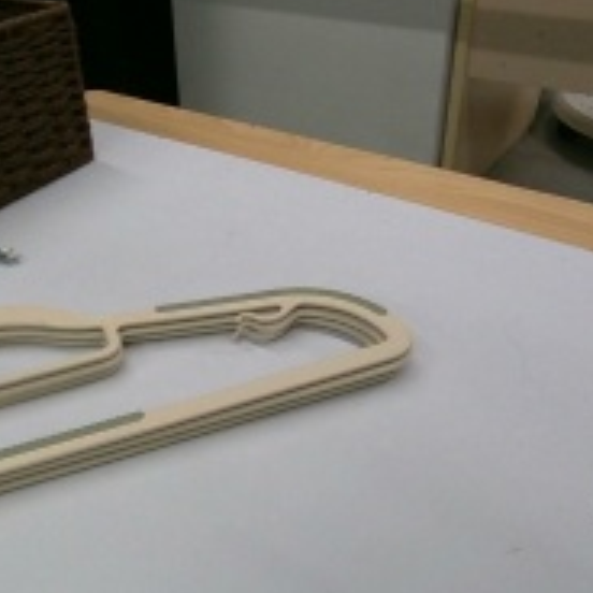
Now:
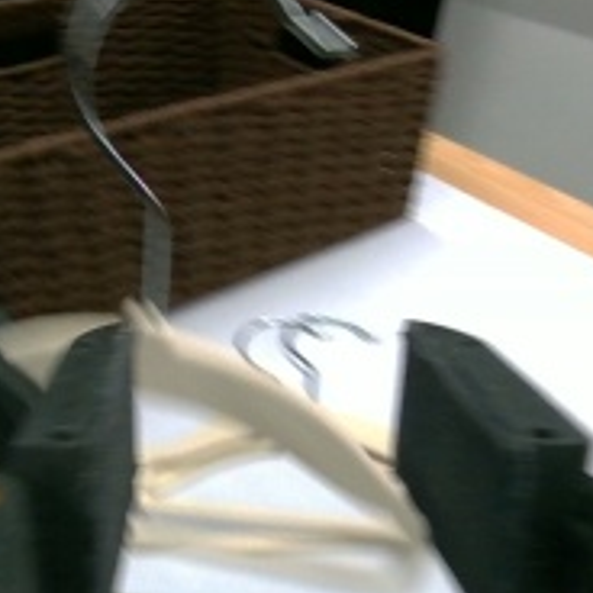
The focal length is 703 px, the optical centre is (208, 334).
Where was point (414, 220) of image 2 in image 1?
[101, 162]
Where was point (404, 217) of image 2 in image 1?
[93, 161]
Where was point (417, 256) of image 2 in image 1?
[98, 186]
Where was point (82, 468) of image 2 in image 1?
on the gripper
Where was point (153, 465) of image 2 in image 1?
out of view
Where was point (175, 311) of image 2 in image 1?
out of view
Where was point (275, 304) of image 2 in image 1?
out of view
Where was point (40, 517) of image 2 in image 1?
on the gripper
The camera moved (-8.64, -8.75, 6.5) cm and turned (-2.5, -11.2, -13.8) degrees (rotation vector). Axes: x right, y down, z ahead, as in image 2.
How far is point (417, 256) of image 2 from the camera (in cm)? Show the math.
Match in image 1: (98, 186)
Lens distortion: small
Without the rotation = (98, 186) rotated by (2.5, 11.2, 13.8) degrees = (277, 149)
Shift in x = 277 − 417 = -140 px
Pixels from centre = 277 − 208 = 69 px
Depth = (focal length × move right − pixels from centre × move ahead) / shift = (703 × (-8.64) − 69 × 6.5) / (-140) = (-6073.92 − 448.5) / (-140) = -6522.42 / (-140) = 46.6 cm
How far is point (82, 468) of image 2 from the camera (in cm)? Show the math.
Match in image 1: it moves with the camera, so can't triangulate
Depth ≈ 7.2 cm
